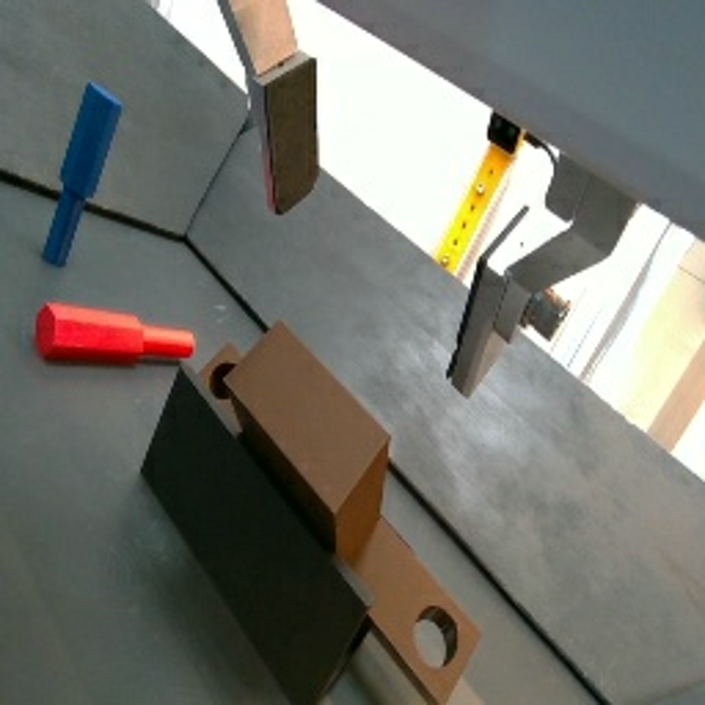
Of the spot at pixel (172, 42) and the spot at pixel (20, 656), the camera is farther from the spot at pixel (172, 42).
With the spot at pixel (274, 48) set to zero depth, the spot at pixel (75, 565) sits at 3.0 centimeters.
The distance from the camera to the spot at pixel (370, 318) comes out to 47.9 centimeters.
